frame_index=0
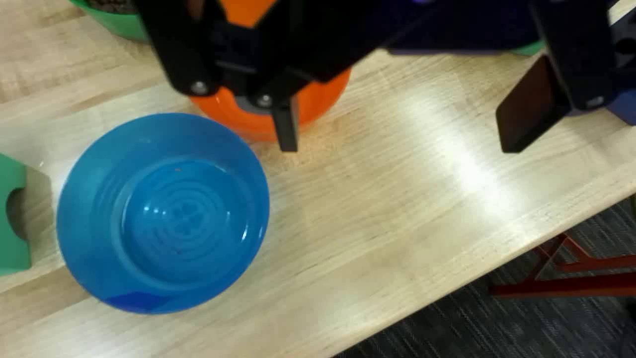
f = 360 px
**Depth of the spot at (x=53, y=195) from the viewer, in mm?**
349 mm.

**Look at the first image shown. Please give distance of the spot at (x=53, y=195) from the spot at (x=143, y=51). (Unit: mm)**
Approximately 170 mm.

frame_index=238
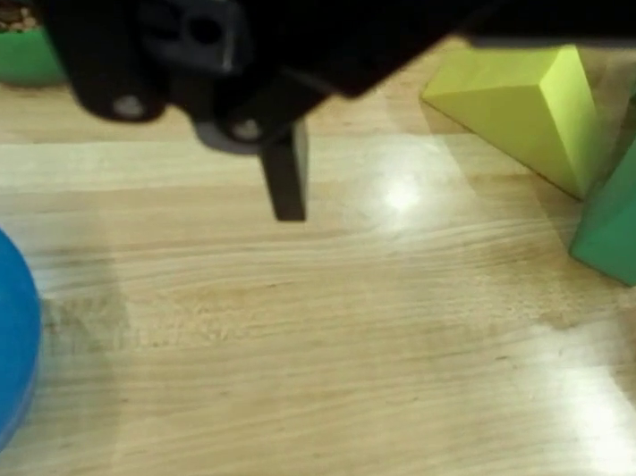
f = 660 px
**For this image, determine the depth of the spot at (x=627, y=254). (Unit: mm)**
Looks like 364 mm.

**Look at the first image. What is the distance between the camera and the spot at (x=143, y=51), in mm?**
That's 387 mm.

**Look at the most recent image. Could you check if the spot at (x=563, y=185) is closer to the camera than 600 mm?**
yes

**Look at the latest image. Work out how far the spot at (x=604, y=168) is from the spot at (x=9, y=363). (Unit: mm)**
Roughly 359 mm.

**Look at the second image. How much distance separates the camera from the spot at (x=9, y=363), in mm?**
Around 313 mm.

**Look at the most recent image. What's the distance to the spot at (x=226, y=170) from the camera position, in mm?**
387 mm, roughly.

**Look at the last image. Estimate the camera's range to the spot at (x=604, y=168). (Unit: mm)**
415 mm.

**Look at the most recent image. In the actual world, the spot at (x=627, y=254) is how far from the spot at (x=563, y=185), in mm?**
About 64 mm, straight-line.

